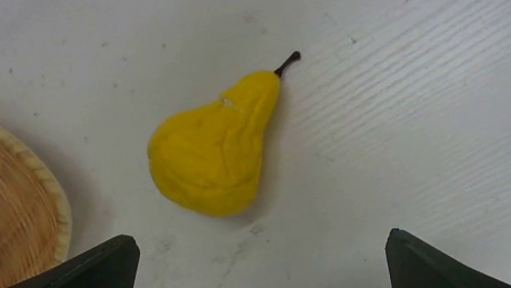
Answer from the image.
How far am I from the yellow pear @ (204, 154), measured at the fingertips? 8.6 cm.
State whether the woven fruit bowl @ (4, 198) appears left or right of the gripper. Left.
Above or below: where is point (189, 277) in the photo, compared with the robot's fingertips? Below.
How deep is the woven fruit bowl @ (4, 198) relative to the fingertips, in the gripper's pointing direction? 12.0 cm.
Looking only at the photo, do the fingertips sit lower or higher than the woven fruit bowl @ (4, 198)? Lower.
